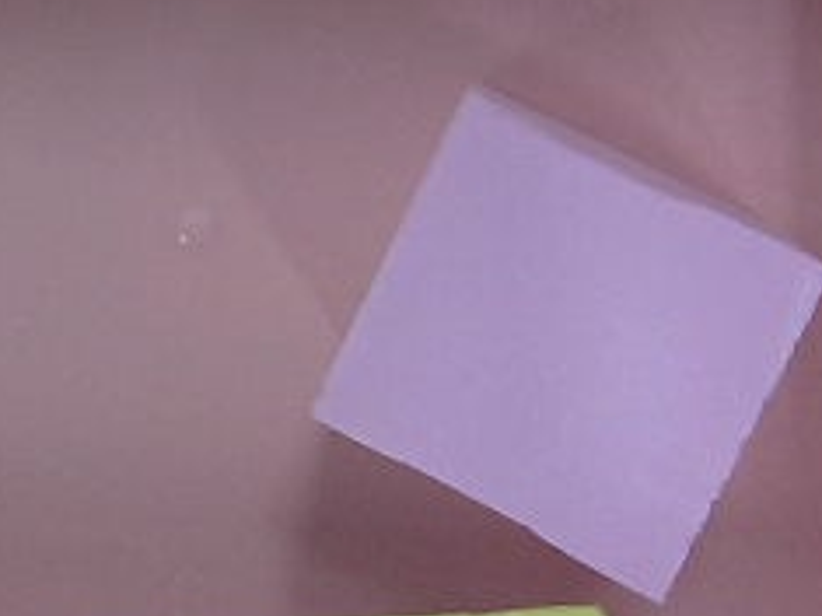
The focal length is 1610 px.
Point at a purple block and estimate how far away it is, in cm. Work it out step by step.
Position in the image: (571, 337)
Edge pixels: (390, 249), (747, 434)
Span in pixels = sqrt((747 - 390)^2 + (434 - 249)^2) = 402 px
Actual span ≈ 6.3 cm
Distance from the camera = focal length * actual span / span in pixels = 1610 * 6.3 / 402 = 25.2 cm
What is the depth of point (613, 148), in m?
0.318
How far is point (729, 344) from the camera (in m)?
0.257
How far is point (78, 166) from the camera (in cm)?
34.2
